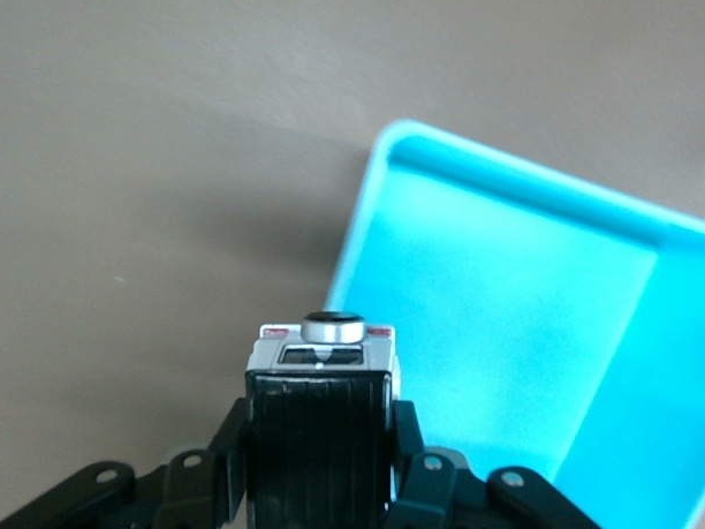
So how far away from us is the bin @ (502,319) in this picture?
321 millimetres
what's the real distance the spot at (315,277) to the bin @ (502,319)
139 millimetres
Which of the white jeep toy @ (323,384) and the spot at (21,452) is at the greater distance from the camera?
the spot at (21,452)
What's the z-distance of the spot at (700,61) from the camera?
290 millimetres
Tell me which of the spot at (142,512) and the spot at (333,232) sits nearer to the lens.
the spot at (142,512)
